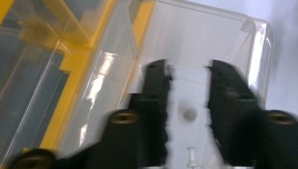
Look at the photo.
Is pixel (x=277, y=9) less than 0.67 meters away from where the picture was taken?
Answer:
Yes
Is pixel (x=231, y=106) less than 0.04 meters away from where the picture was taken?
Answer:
No
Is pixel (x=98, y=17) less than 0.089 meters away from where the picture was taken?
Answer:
No
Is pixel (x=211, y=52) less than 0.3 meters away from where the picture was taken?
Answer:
Yes
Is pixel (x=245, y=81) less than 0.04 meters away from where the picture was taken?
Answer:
No
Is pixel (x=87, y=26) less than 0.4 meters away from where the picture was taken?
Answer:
Yes
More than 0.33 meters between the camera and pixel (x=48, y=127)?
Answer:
No
